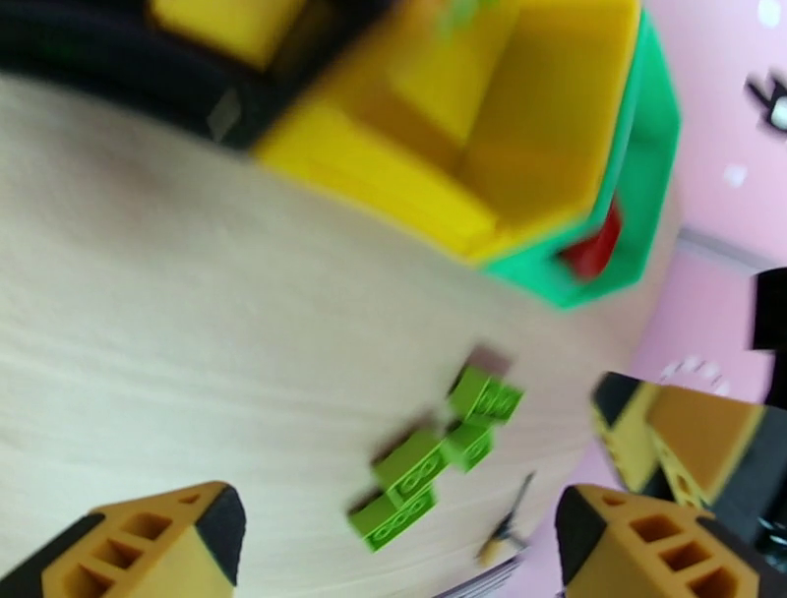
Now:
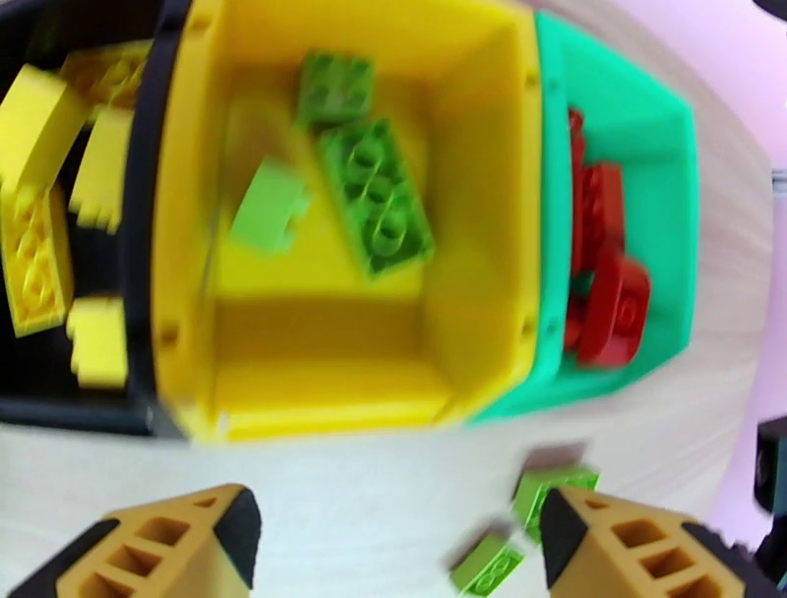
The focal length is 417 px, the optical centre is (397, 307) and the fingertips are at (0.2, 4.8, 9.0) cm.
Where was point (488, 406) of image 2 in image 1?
[515, 252]
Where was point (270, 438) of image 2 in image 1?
[340, 193]
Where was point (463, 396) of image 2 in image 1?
[512, 226]
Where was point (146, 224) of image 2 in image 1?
out of view
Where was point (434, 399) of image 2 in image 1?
[489, 219]
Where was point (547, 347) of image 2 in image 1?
[605, 200]
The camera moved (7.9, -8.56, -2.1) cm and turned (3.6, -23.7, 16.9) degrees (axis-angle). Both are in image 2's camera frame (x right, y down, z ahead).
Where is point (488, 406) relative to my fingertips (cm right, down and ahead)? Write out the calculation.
Same point in image 1: (515, 252)
Lens distortion: small
Corrected for the turn = (515, 252) rotated by (-3.6, 23.7, -16.9) degrees = (710, 201)
Disparity in x = 710 − 488 = 222 px
Pixels from centre = 710 − 397 = 313 px
Depth = (focal length × move right − pixels from centre × move ahead) / disparity = (417 × 7.9 − 313 × (-2.1)) / 222 = (3294.3 − (-657.3)) / 222 = 3951.6 / 222 = 17.8 cm
Right of the camera ≈ 4.1 cm
Down from the camera ≈ 4.4 cm
Offset = (right, down, depth) − fingertips = (4.1, 4.4, 17.8) − (0.2, 4.8, 9.0) = (3.9, -0.4, 8.8) cm
If I closed now, would that point be between the fingertips? no
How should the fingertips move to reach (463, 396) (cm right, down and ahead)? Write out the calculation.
Same point in image 1: (512, 226)
Lens distortion: small
Corrected for the turn = (512, 226) rotated by (-3.6, 23.7, -16.9) degrees = (695, 173)
Disparity in x = 695 − 463 = 232 px
Pixels from centre = 695 − 397 = 298 px
Depth = (focal length × move right − pixels from centre × move ahead) / disparity = (417 × 7.9 − 298 × (-2.1)) / 232 = (3294.3 − (-625.8)) / 232 = 3920.1 / 232 = 16.9 cm
Right of the camera ≈ 2.8 cm
Down from the camera ≈ 3.7 cm
Offset = (right, down, depth) − fingertips = (2.8, 3.7, 16.9) − (0.2, 4.8, 9.0) = (2.6, -1.1, 7.9) cm
If I closed now, would that point be between the fingertips? no
